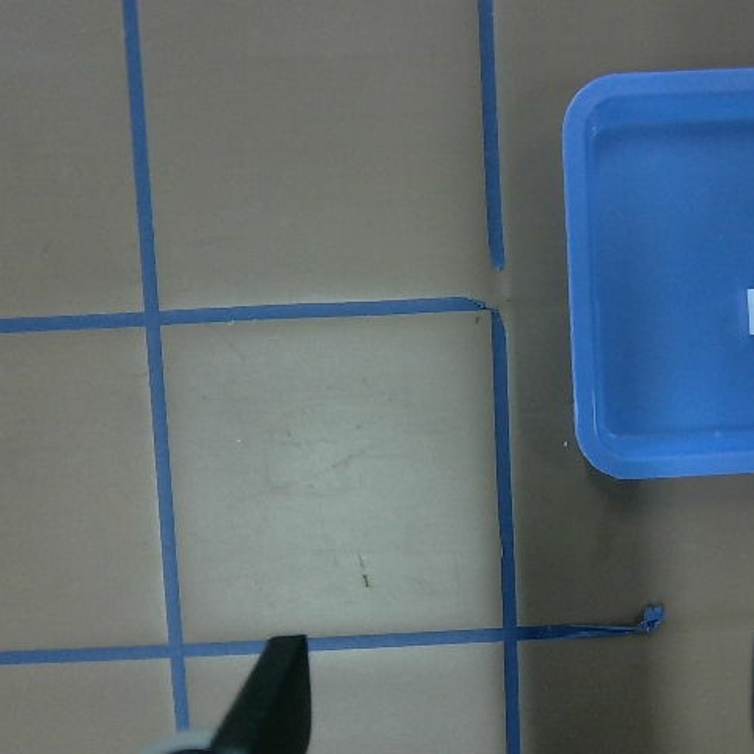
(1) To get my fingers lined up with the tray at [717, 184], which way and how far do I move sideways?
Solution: My estimate is 15.4 centimetres right.
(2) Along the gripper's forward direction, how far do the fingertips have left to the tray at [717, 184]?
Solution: 36.3 centimetres or so.
